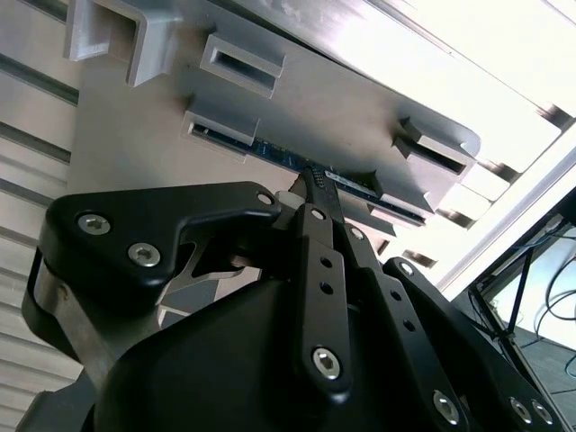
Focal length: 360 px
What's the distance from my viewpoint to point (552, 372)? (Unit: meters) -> about 1.69 m
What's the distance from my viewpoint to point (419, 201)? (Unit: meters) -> about 0.21 m
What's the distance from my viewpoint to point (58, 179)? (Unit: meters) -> about 0.22 m
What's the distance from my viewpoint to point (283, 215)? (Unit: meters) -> about 0.13 m
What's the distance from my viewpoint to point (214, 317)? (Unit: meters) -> about 0.07 m
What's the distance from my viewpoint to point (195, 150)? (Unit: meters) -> about 0.21 m
